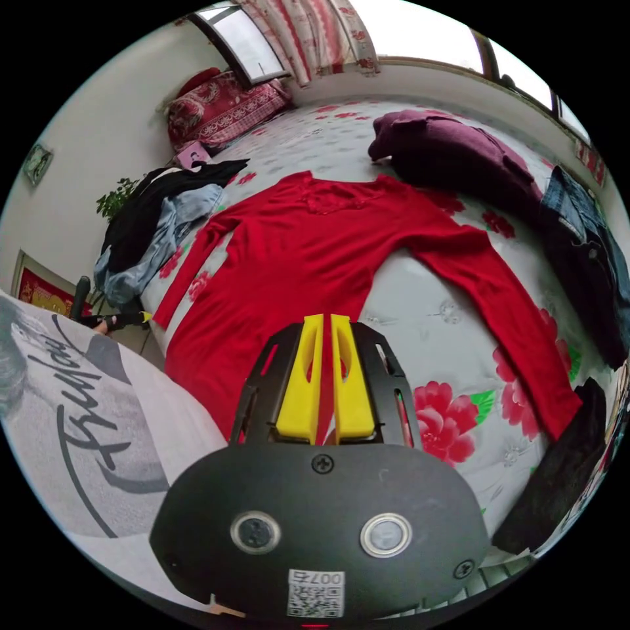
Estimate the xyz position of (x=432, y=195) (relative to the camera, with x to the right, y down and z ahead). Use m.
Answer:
(0.289, -0.301, 0.326)

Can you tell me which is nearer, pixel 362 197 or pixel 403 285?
pixel 403 285

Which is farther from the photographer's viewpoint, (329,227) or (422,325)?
(329,227)

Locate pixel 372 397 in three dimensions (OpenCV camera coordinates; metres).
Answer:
(0.024, 0.031, 0.068)

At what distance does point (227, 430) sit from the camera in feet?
0.897

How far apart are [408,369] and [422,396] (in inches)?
1.76

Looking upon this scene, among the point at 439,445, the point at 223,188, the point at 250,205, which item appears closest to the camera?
the point at 439,445

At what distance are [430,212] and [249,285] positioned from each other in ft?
1.365

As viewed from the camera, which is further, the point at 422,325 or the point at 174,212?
the point at 174,212

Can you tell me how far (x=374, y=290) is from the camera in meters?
0.292

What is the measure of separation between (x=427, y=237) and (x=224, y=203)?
0.699 metres

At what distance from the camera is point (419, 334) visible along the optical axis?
0.815 ft

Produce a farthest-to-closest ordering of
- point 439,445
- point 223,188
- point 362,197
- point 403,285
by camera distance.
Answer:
point 223,188
point 362,197
point 403,285
point 439,445

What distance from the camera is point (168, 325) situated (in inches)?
16.65

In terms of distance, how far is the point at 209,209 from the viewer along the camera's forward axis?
550 millimetres

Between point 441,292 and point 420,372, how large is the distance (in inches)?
5.34

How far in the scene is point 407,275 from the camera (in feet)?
0.928

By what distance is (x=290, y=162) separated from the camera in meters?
0.557

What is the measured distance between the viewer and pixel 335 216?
1.192ft

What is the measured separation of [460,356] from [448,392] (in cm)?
5.6

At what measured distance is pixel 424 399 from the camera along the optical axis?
0.713ft

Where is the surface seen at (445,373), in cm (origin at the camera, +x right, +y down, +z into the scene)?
(19.2, 7.6, 21.9)

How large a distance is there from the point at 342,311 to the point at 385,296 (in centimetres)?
7.5
